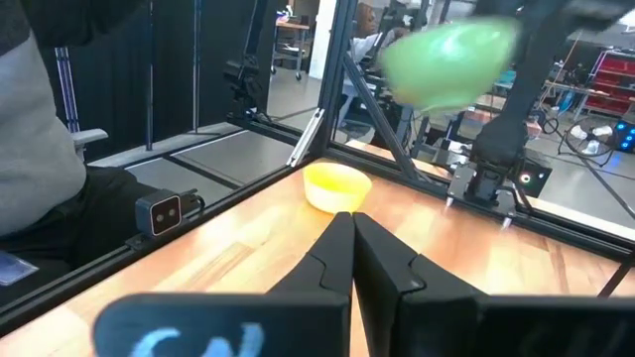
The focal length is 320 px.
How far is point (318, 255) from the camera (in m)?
0.07
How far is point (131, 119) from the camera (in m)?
2.43
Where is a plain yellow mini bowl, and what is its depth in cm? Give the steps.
Pixel: (333, 201)
Edge pixels: (305, 188), (370, 188)
Apparent size = 370 - 305 = 65 px
Real size: about 11.8 cm
Distance from the camera = focal length * real size / apparent size = 320 * 11.8 / 65 = 58.1 cm
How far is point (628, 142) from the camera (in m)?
3.55
